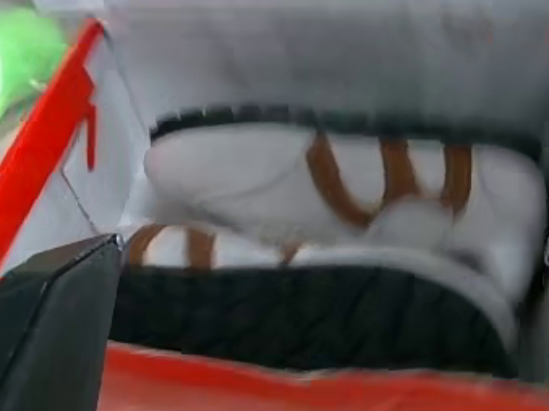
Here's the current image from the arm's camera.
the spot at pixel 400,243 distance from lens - 9.3 inches
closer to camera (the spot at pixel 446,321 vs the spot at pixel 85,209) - the spot at pixel 446,321
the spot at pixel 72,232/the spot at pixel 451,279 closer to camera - the spot at pixel 451,279
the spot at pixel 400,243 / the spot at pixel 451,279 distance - 1.4 inches
